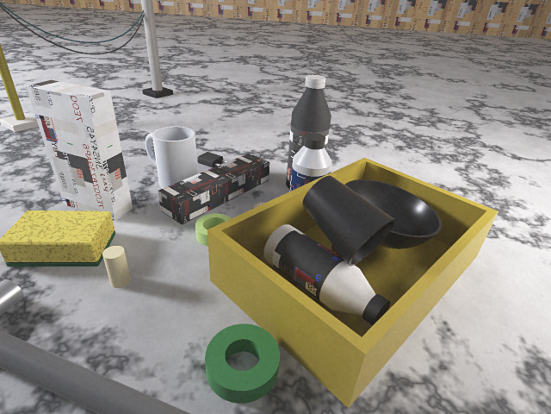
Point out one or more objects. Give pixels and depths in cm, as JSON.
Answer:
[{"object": "sponge", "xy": [58, 239], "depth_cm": 40.7}, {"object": "cup", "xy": [347, 218], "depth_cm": 34.6}, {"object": "mug", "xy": [173, 153], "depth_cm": 54.6}, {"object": "box", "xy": [213, 187], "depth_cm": 52.6}]

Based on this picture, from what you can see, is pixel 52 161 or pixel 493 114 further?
pixel 493 114

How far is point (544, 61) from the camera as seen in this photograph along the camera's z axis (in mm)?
2011

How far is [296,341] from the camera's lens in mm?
323

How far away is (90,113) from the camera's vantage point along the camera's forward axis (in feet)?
1.373

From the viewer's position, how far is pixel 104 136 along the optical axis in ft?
1.466

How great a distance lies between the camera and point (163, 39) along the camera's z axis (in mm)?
1901

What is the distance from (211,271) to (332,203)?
0.160 m

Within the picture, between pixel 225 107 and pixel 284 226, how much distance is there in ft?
2.110

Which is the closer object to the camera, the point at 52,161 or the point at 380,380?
the point at 380,380

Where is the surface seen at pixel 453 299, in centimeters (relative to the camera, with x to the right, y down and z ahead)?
(20.9, 10.9, 41.3)

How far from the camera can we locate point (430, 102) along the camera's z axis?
3.737ft

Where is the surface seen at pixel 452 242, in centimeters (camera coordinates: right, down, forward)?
(24.7, 5.0, 49.0)

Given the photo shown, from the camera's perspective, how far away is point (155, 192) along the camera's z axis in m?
0.575

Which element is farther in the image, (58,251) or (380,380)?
(58,251)

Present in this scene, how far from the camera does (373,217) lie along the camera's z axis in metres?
0.340

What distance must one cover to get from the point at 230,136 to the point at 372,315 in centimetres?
56.0

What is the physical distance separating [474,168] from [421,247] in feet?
1.133
